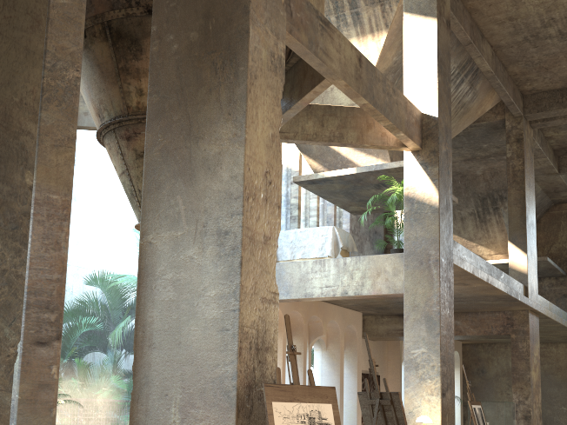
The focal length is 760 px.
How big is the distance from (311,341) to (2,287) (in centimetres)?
1073

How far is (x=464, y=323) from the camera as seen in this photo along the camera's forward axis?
19.4 metres

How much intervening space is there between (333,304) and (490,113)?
6573mm

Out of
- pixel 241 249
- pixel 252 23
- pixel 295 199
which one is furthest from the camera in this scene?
pixel 295 199

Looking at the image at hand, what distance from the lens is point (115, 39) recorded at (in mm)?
9539

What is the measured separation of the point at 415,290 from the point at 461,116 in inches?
308

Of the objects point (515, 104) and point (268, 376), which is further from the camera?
point (515, 104)

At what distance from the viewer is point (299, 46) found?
9531 mm

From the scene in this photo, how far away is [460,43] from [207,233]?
1230cm

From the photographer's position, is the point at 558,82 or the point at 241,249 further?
the point at 558,82

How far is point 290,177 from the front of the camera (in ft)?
60.2

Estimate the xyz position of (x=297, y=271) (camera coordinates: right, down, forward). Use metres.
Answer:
(0.26, 1.11, 14.21)

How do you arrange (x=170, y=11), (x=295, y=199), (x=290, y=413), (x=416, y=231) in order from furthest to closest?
(x=295, y=199) → (x=416, y=231) → (x=170, y=11) → (x=290, y=413)

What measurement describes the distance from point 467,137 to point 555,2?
6260mm

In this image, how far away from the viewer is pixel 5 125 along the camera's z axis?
8.65 metres

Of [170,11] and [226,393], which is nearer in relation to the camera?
[226,393]

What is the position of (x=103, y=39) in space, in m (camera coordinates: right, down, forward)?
(-2.24, -2.14, 9.61)

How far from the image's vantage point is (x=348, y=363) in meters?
19.8

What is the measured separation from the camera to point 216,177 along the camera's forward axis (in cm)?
647

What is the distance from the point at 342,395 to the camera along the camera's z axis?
61.2ft

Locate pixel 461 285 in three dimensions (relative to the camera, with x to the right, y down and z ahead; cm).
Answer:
(355, 147, 1541)

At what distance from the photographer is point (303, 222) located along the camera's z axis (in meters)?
58.5

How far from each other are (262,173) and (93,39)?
13.9 ft
